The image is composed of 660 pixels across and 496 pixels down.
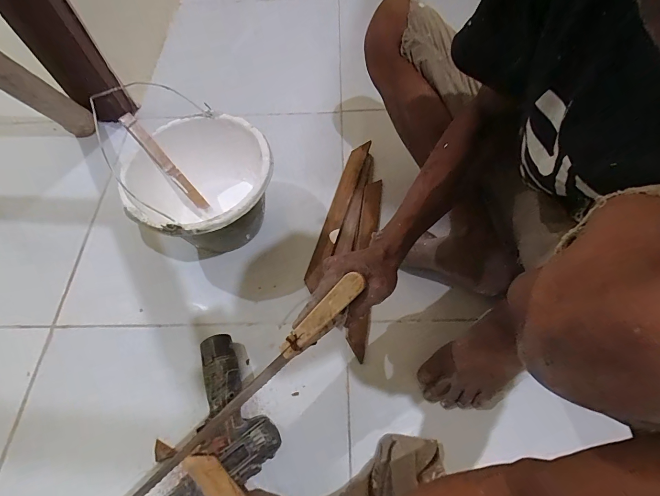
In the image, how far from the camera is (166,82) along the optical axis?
1002 mm

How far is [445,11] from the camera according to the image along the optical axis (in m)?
1.166

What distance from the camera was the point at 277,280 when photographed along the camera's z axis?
0.606 meters

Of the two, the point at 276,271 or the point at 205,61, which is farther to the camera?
the point at 205,61

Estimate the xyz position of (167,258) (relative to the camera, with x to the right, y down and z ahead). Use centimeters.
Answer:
(-29.8, 2.0, 62.7)

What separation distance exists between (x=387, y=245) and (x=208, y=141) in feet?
1.263

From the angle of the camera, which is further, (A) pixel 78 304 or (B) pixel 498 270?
(A) pixel 78 304

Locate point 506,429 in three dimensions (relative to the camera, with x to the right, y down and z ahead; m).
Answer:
(0.238, 0.244, 0.461)

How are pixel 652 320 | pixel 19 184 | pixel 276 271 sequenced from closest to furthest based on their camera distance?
pixel 652 320, pixel 276 271, pixel 19 184

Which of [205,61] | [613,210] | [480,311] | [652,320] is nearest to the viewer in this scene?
[652,320]

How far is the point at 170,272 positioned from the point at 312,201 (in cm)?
30.9

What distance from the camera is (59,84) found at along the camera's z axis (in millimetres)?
709

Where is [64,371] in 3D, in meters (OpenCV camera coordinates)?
(-0.415, 0.193, 0.534)

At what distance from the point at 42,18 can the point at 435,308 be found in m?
0.899

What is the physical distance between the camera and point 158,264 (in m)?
0.621

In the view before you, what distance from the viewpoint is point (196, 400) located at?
0.515m

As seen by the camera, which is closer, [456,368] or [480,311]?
[456,368]

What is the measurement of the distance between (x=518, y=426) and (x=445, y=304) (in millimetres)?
194

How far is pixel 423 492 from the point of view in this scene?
344mm

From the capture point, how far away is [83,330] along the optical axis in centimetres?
57.0

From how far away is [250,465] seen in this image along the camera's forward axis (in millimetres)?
442

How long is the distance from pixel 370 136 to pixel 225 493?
71.5 centimetres

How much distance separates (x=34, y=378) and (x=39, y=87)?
539 millimetres
